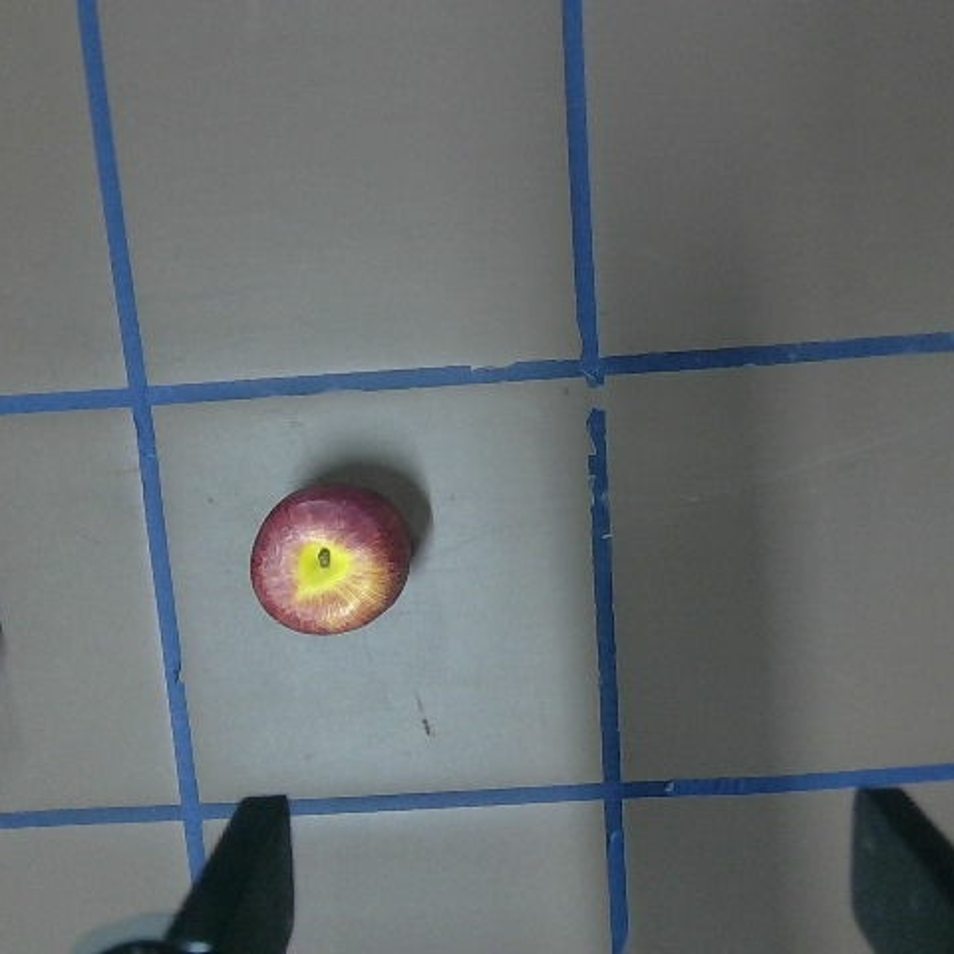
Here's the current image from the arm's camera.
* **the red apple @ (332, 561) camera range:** 44.0 centimeters
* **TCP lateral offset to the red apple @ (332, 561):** left 9.0 centimeters
